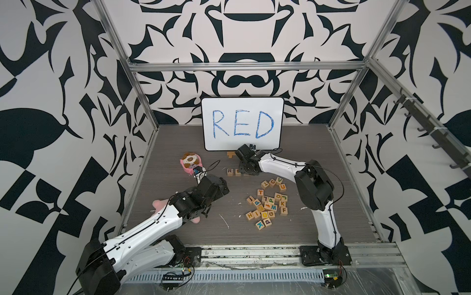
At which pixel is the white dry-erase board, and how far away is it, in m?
(228, 124), 0.974 m
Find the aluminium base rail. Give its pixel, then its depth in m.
(384, 256), 0.774 m
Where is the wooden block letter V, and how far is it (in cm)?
(278, 182), 94.8 cm
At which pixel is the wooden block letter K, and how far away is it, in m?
(260, 225), 0.812 m
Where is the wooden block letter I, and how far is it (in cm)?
(256, 214), 84.2 cm
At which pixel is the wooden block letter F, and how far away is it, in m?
(284, 212), 0.850 m
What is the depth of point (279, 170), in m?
0.634
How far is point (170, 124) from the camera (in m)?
1.259
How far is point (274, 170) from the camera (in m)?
0.655
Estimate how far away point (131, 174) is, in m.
1.003
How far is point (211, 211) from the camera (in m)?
0.873
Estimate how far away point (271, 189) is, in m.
0.941
